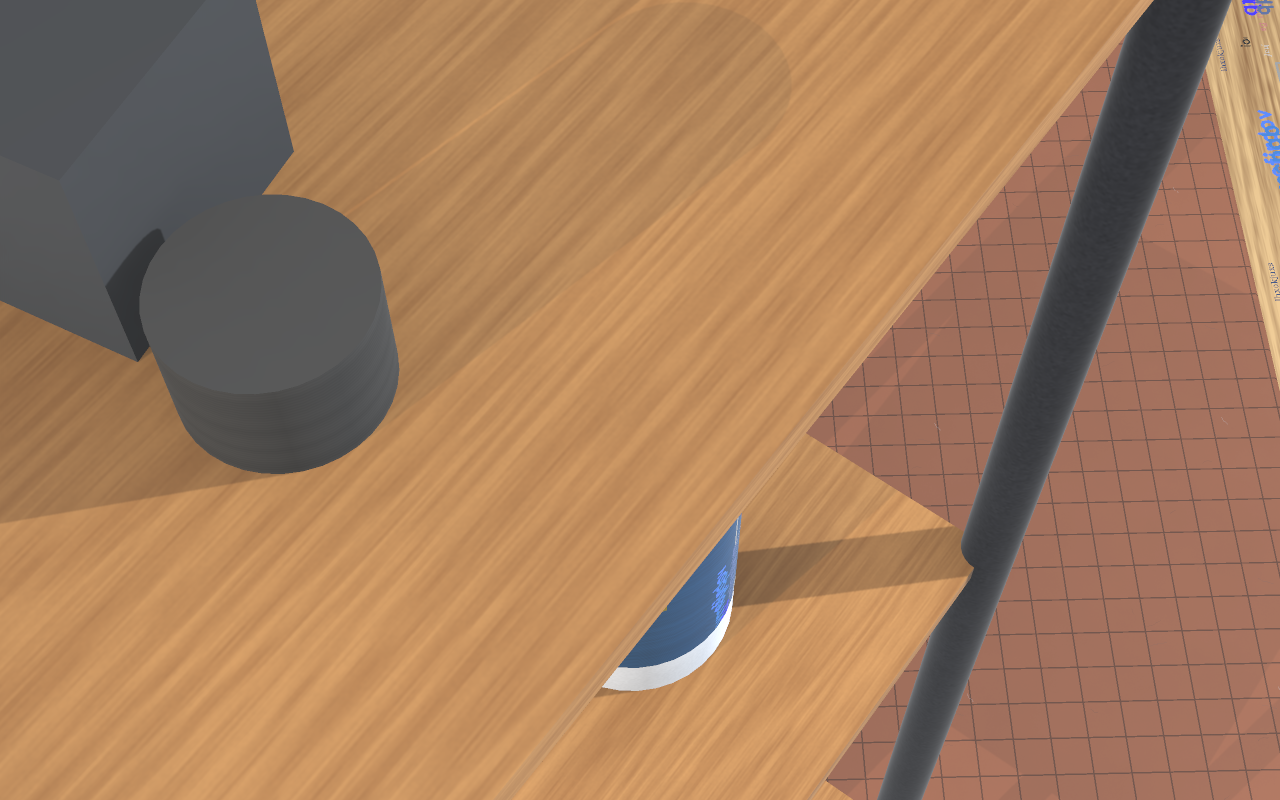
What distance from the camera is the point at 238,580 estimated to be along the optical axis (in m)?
0.24

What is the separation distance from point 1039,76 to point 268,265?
0.387 feet

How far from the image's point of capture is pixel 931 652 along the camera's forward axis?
0.55 meters

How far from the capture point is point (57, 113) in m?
0.22

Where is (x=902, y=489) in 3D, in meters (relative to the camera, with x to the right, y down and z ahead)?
(0.143, 0.049, 1.027)

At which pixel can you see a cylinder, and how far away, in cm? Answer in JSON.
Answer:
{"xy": [272, 332], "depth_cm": 23.2}

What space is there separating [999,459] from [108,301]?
25.6cm

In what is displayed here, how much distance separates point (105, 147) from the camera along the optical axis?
22.6cm

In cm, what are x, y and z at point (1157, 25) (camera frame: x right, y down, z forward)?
(8.6, -6.2, 31.4)

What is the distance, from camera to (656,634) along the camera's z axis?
0.45m

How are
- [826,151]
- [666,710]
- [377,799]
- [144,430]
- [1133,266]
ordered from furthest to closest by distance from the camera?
[1133,266]
[666,710]
[826,151]
[144,430]
[377,799]

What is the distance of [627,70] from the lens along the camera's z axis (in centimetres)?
28.0

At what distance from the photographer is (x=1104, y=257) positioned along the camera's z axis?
0.37 meters

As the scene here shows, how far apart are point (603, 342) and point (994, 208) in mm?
902

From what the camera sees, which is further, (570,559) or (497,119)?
(497,119)

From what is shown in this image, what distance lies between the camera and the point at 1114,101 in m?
0.34

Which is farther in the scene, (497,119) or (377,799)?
(497,119)

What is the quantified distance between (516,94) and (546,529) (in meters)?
0.07
